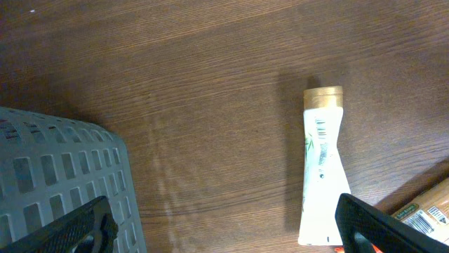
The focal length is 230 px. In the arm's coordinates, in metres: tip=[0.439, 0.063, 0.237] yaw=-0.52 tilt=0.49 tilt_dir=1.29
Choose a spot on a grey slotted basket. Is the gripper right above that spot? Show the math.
Grey slotted basket: pixel (64, 162)
Spot straight below the gripper: (245, 153)
Error right in the picture ≈ -0.165 m
Error up in the picture ≈ 0.001 m
Picture right, in the arm's axes = (cos(yaw), sin(yaw)) = (cos(-0.52), sin(-0.52)) = (0.868, -0.497)
Picture up, in the arm's axes = (-sin(yaw), cos(yaw)) = (0.497, 0.868)
Move = error right * picture right + error up * picture up = -0.165 * (0.868, -0.497) + 0.001 * (0.497, 0.868) = (-0.143, 0.083) m
New position = tip + move = (0.439, 0.063) + (-0.143, 0.083) = (0.296, 0.146) m
Distance to move = sqrt((-0.143)^2 + 0.083^2) = 0.165 m
Lined up (within 0.02 m)? 0.165 >= 0.02, so no
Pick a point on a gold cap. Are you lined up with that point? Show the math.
Gold cap: pixel (325, 97)
Spot straight below the gripper: (245, 153)
Error right in the picture ≈ 0.102 m
Error up in the picture ≈ 0.077 m
Picture right, in the arm's axes = (cos(yaw), sin(yaw)) = (cos(-0.52), sin(-0.52)) = (0.868, -0.497)
Picture up, in the arm's axes = (-sin(yaw), cos(yaw)) = (0.497, 0.868)
Move = error right * picture right + error up * picture up = 0.102 * (0.868, -0.497) + 0.077 * (0.497, 0.868) = (0.127, 0.016) m
New position = tip + move = (0.439, 0.063) + (0.127, 0.016) = (0.566, 0.079) m
Distance to move = sqrt(0.127^2 + 0.016^2) = 0.128 m
Lined up (within 0.02 m)? 0.128 >= 0.02, so no
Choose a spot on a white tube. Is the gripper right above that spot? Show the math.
White tube: pixel (326, 183)
Spot straight below the gripper: (245, 153)
Error right in the picture ≈ 0.107 m
Error up in the picture ≈ -0.034 m
Picture right, in the arm's axes = (cos(yaw), sin(yaw)) = (cos(-0.52), sin(-0.52)) = (0.868, -0.497)
Picture up, in the arm's axes = (-sin(yaw), cos(yaw)) = (0.497, 0.868)
Move = error right * picture right + error up * picture up = 0.107 * (0.868, -0.497) + (-0.034) * (0.497, 0.868) = (0.076, -0.083) m
New position = tip + move = (0.439, 0.063) + (0.076, -0.083) = (0.515, -0.020) m
Distance to move = sqrt(0.076^2 + (-0.083)^2) = 0.113 m
Lined up (within 0.02 m)? 0.113 >= 0.02, so no
